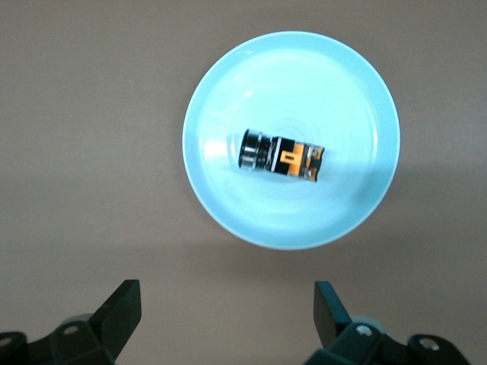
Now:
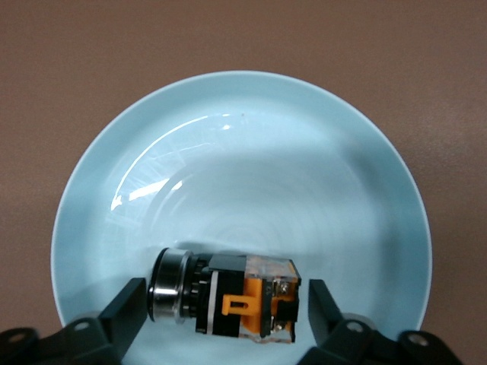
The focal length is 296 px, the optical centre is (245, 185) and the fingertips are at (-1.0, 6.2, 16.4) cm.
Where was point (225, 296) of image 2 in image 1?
[283, 151]
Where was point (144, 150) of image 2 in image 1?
[233, 79]
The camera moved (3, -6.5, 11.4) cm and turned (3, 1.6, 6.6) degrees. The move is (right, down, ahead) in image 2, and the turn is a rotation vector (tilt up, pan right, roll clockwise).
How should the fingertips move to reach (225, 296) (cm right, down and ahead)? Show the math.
Match in image 1: (283, 151)
Lens distortion: small
Corrected for the turn = (283, 151) rotated by (-3, -1.6, -6.6) degrees = (271, 163)
Parallax in y = 163 − 296 = -133 px
Pixels from centre = 163 − 185 = -22 px
Depth = (focal length × move down − pixels from centre × move ahead) ÷ parallax = (296 × (-6.5) − (-22) × 11.4) ÷ (-133) = (-1924 − (-250.8)) ÷ (-133) = -1673.2 ÷ (-133) = 12.6 cm
Right of the camera = (x − centre x) × depth ÷ focal length = (225 − 245) × 12.6 ÷ 296 = -0.9 cm
Down from the camera = (y − centre y) × depth ÷ focal length = (296 − 185) × 12.6 ÷ 296 = 4.7 cm
From the fingertips = (right, down, depth) − fingertips = (-0.9, 4.7, 12.6) − (-1.0, 6.2, 16.4) = (0.1, -1.5, -3.8) cm
Is that point where the fingertips would close? no
